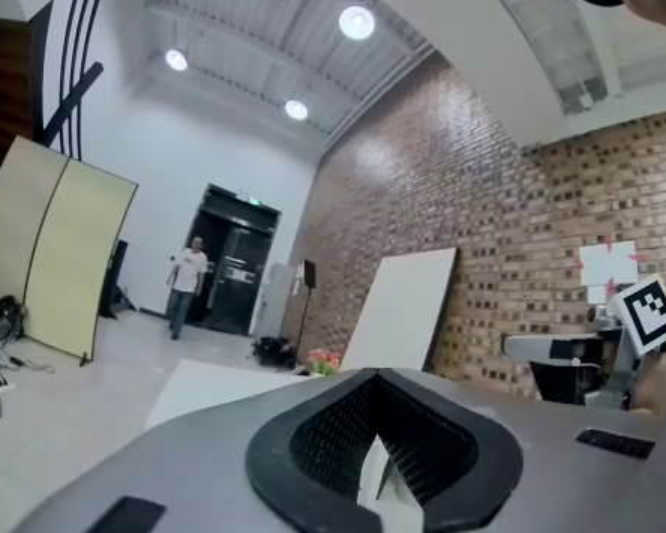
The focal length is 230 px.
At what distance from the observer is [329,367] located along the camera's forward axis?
1.066 metres

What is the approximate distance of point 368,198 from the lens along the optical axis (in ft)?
10.179

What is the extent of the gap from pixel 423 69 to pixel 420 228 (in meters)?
3.078

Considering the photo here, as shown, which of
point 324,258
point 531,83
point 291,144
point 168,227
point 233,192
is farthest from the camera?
point 291,144

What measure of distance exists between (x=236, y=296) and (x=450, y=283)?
203.86 inches

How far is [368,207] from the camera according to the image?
3001 millimetres

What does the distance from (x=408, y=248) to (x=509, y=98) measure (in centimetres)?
147.7

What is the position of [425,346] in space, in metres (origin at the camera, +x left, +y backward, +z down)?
(-0.584, -1.347, 0.525)

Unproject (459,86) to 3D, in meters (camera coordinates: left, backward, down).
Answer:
(-1.416, -1.959, -2.148)

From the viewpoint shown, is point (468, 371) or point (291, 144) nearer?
point (468, 371)

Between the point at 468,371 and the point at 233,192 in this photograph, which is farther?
the point at 233,192

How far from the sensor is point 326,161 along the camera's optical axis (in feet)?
19.401

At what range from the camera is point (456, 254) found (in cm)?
150.8

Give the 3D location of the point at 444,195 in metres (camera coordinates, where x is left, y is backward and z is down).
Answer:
(-0.994, -1.824, -0.642)

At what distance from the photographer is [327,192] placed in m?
4.809

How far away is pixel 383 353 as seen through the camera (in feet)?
5.362

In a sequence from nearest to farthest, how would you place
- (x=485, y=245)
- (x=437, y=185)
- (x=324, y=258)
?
(x=485, y=245), (x=437, y=185), (x=324, y=258)

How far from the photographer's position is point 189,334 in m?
4.226

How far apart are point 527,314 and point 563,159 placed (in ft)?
3.433

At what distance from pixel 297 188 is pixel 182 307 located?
4158 mm

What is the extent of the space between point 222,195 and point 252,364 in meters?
4.044

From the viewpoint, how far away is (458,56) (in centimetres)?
81.7

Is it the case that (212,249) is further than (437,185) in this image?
Yes
